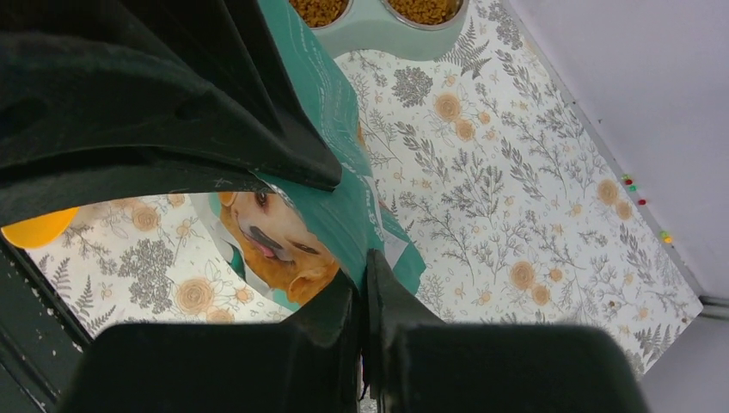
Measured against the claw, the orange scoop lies left.
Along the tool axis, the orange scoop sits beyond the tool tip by 5.2 inches.
